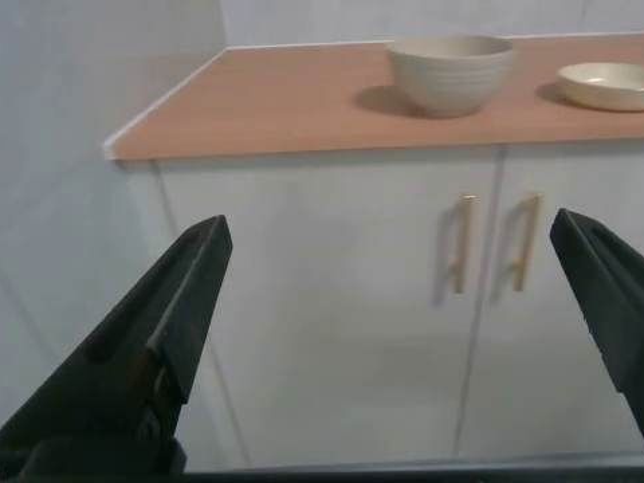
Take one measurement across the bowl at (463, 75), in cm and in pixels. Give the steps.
Real size ≈ 12.1 cm
Edge pixels: (394, 79), (506, 73)
Size in the image = √((506 − 394)² + (79 − 73)²) = 112 px
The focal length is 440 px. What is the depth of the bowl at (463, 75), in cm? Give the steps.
Distance from the camera = focal length × real size ÷ size in the image = 440 × 12.1 ÷ 112 = 47.5 cm
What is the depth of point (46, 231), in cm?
37.6
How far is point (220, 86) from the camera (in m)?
0.66
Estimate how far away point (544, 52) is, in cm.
81.2
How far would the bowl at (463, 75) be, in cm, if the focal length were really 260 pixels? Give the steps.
Distance from the camera = focal length × real size ÷ size in the image = 260 × 12.1 ÷ 112 = 28.1 cm
